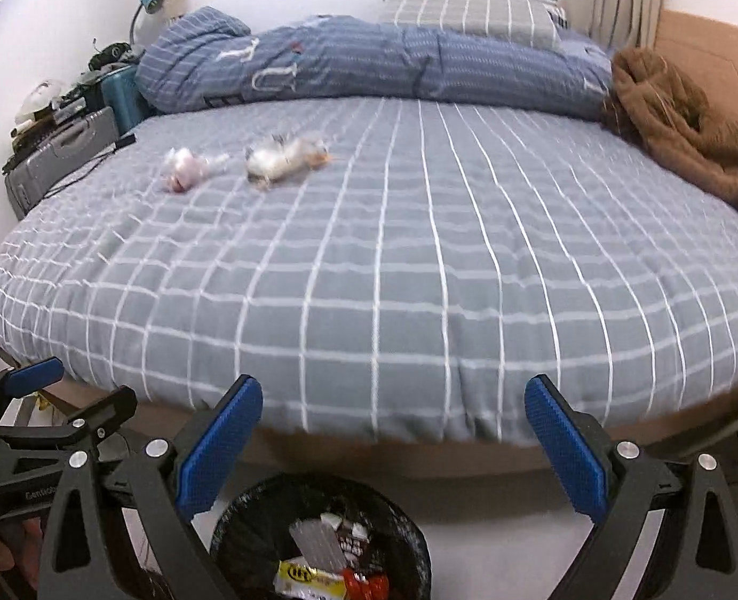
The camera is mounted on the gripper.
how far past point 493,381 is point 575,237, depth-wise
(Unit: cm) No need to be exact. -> Depth difference is 9 centimeters.
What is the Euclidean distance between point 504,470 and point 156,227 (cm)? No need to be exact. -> Close to 53 centimeters.
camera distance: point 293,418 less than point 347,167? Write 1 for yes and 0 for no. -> 1
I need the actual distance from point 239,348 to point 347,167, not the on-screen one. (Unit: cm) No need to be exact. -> They're about 29 centimeters apart.
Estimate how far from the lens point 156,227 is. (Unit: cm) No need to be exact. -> That's 33 centimeters.
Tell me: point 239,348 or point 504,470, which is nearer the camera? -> Point 239,348 is nearer the lens.
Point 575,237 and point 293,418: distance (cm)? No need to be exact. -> I get 32 centimeters.
